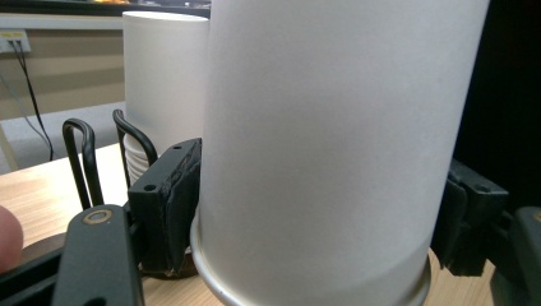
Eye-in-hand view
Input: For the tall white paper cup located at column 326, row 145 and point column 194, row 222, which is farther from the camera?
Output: point column 194, row 222
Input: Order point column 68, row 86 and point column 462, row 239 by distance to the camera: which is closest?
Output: point column 462, row 239
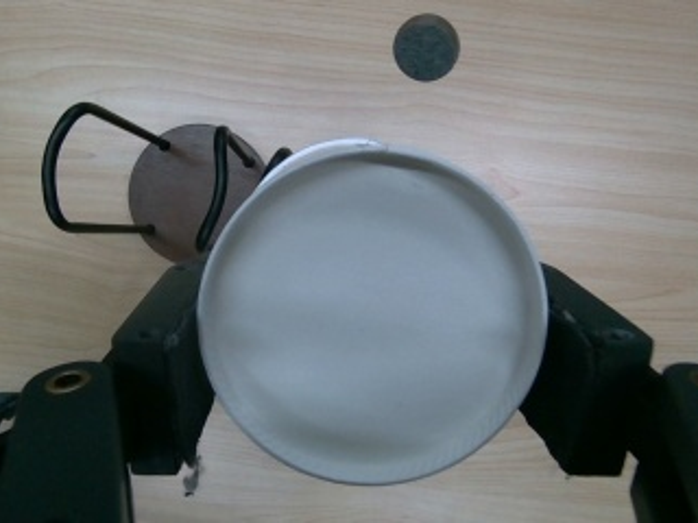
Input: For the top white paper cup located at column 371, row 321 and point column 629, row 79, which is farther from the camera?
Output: point column 629, row 79
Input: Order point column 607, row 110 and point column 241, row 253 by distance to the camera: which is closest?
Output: point column 241, row 253
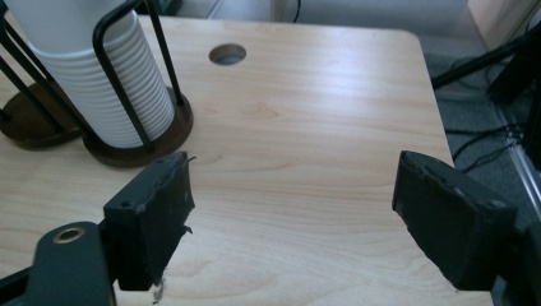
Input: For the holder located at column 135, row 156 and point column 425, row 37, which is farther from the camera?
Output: point column 425, row 37
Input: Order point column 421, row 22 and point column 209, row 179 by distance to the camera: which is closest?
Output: point column 209, row 179
